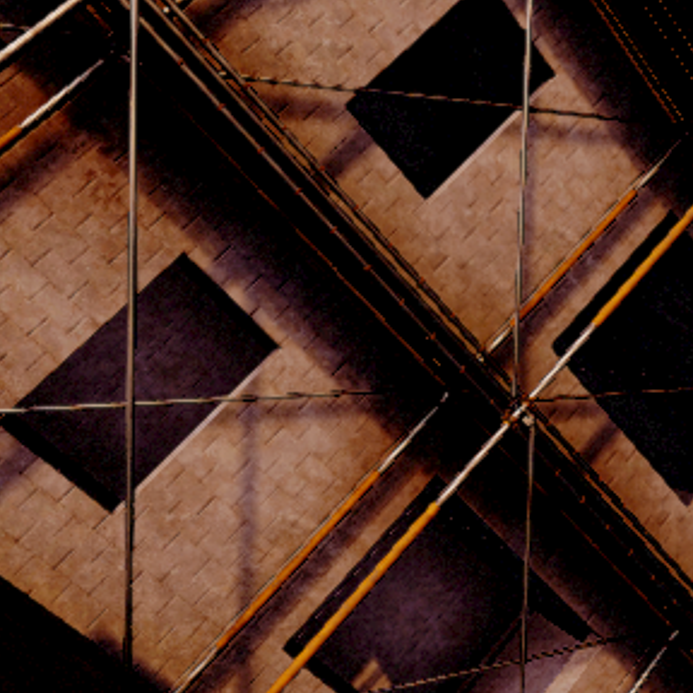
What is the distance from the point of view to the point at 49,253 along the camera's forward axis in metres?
6.75

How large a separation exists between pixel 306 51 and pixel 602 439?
4900mm

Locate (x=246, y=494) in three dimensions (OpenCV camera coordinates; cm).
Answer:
(-86, 136, 716)

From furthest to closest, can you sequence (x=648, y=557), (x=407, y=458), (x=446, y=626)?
1. (x=446, y=626)
2. (x=407, y=458)
3. (x=648, y=557)

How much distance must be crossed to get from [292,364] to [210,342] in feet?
26.3

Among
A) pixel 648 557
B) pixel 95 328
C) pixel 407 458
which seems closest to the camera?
pixel 648 557

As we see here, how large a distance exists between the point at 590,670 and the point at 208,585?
171 inches

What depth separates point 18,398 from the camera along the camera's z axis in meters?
6.70

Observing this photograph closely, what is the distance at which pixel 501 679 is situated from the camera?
51.8 ft

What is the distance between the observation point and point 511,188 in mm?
7791

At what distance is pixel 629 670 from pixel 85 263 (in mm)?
7048

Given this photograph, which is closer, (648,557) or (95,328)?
(648,557)

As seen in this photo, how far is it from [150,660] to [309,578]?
4.92ft

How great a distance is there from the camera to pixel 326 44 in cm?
730

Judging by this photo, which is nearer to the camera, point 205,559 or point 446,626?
point 205,559

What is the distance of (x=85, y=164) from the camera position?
6.81 meters

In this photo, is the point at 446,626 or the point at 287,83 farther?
the point at 446,626

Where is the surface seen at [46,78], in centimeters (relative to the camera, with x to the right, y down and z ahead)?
(-230, -210, 674)

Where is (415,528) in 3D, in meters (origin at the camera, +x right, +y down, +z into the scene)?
(0.53, 1.38, 5.72)

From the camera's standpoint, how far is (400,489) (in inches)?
297

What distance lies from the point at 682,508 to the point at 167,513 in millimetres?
5640

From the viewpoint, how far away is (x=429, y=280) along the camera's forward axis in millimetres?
7579

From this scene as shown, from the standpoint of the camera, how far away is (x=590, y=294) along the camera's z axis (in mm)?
8053
